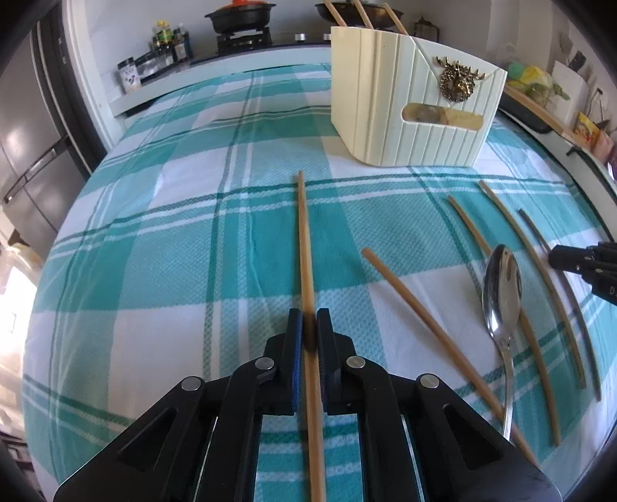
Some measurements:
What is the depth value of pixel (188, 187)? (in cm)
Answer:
19.6 centimeters from the camera.
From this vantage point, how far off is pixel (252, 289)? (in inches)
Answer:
Estimated at 5.4 inches.
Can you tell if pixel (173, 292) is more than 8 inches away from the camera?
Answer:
no
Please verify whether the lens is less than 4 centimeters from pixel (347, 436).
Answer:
no
